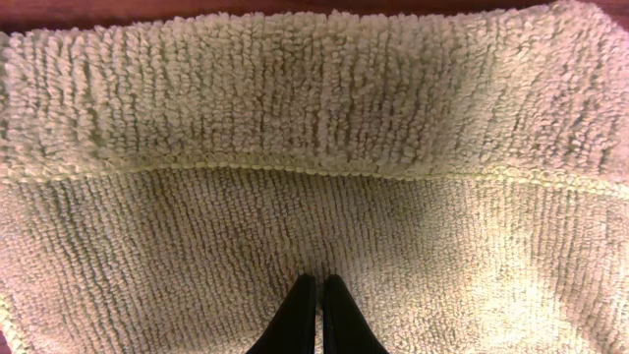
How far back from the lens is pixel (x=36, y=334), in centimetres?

8.1 centimetres

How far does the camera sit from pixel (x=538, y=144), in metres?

0.095 metres

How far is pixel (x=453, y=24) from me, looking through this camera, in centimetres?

8.2 centimetres

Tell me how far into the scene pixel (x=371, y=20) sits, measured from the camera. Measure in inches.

3.1 inches

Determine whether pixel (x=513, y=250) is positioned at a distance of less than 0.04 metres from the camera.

No

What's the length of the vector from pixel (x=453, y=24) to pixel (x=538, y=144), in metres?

0.045 metres

